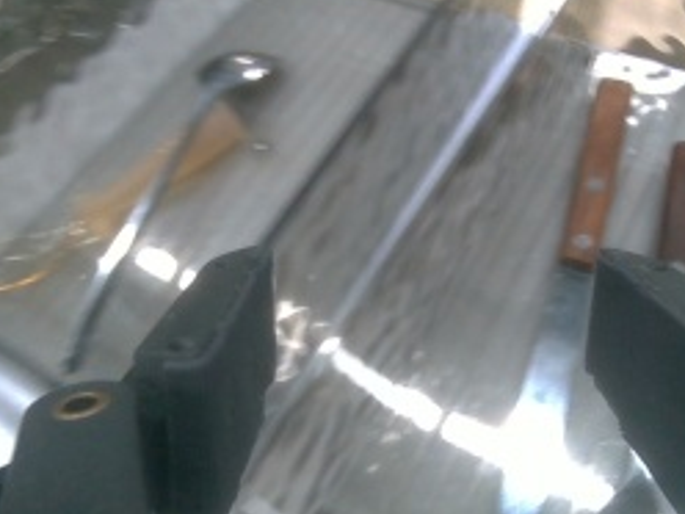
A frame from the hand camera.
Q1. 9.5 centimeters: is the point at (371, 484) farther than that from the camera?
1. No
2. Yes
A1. 2.

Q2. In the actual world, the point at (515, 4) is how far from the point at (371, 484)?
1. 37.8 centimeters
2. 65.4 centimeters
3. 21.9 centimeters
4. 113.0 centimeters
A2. 3.

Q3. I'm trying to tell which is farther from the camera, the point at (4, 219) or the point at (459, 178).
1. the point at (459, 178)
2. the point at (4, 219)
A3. 2.

